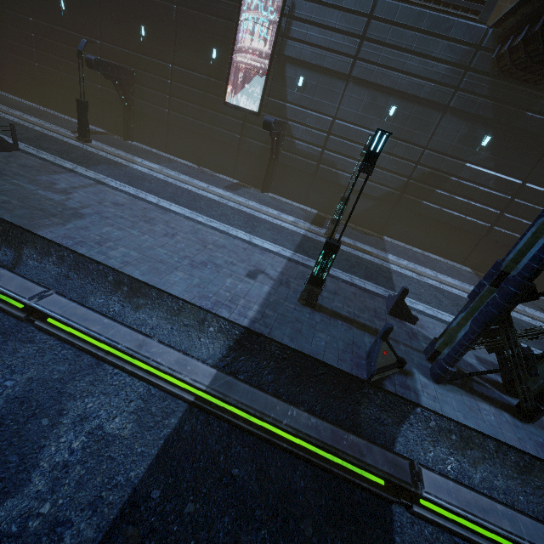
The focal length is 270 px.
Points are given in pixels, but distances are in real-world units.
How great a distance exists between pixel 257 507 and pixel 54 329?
6369 mm

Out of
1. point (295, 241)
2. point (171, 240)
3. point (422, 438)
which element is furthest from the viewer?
point (295, 241)

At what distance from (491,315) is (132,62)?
2592cm

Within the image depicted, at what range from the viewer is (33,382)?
5992 millimetres

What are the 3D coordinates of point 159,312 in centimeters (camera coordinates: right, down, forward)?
(-334, 120, 807)

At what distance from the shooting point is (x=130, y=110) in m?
20.9

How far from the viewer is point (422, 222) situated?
18.8m

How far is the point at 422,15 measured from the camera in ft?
47.4

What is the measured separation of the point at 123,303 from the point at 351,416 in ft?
23.7

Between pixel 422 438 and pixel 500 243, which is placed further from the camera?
pixel 500 243

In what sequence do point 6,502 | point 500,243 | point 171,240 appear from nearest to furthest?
point 6,502
point 171,240
point 500,243

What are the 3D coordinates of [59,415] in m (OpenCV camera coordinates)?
(-4.38, 2.96, 5.62)

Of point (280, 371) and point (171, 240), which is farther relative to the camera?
point (171, 240)

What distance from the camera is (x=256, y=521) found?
509cm

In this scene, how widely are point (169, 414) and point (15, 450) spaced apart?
2.66m

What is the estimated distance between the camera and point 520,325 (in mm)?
13367

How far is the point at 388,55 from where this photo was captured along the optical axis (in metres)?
15.5

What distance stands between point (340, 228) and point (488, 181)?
916cm

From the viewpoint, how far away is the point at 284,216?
674 inches

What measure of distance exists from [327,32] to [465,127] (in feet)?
32.1

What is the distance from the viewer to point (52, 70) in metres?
21.7

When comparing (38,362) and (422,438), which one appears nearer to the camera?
(38,362)

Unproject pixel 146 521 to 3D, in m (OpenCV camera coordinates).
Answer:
(-2.15, 4.28, 4.67)
